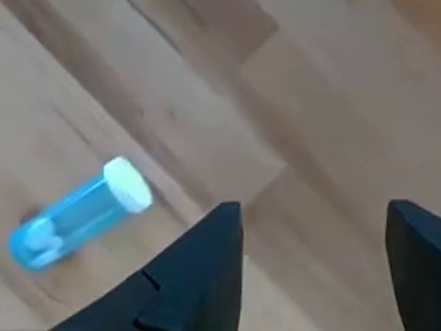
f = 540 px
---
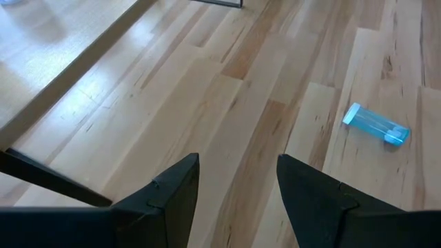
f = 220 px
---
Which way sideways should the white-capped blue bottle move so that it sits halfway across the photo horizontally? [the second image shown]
left
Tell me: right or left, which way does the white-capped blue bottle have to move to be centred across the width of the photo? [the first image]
right
